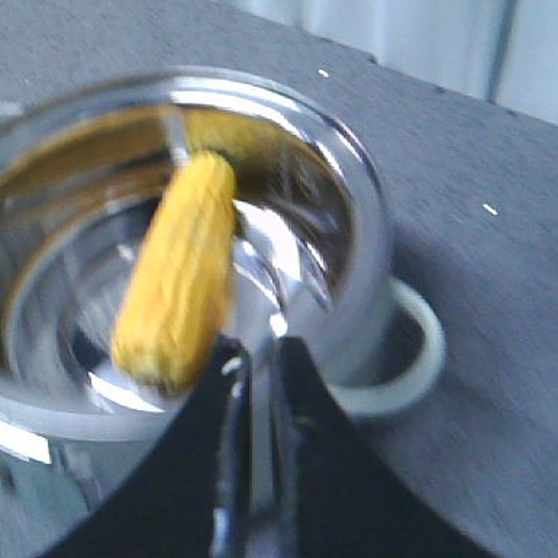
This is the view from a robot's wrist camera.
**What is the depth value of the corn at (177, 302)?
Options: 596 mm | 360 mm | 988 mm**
360 mm

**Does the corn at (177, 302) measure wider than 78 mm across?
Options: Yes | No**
No

